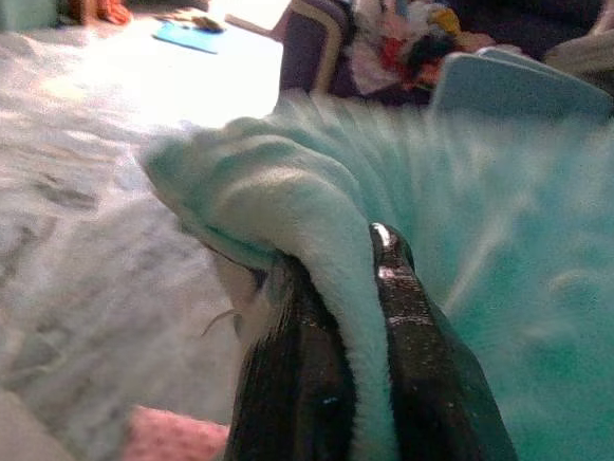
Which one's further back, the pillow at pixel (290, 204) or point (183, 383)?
point (183, 383)
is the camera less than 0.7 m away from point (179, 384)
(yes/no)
no
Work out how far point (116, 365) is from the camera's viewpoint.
roughly 92.4 cm
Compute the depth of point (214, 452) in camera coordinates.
roughly 48.2 cm
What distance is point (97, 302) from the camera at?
roughly 101.9 cm
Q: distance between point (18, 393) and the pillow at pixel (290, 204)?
roughly 100.6 cm
